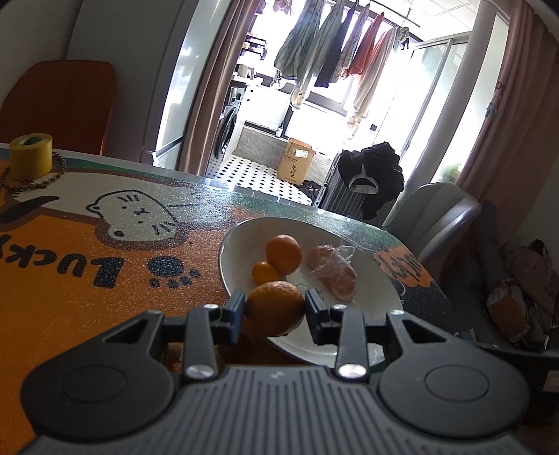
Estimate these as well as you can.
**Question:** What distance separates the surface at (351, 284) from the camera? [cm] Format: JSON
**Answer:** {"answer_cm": 28.3}

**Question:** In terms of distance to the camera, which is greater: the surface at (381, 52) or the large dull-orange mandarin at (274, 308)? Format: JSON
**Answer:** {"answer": "surface at (381, 52)"}

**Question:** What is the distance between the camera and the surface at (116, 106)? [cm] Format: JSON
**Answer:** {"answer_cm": 70.4}

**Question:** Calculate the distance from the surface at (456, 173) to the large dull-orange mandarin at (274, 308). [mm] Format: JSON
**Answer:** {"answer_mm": 1624}

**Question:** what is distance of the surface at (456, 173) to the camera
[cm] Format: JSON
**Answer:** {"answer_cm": 126.4}

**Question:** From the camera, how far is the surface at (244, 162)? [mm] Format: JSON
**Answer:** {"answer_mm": 2788}

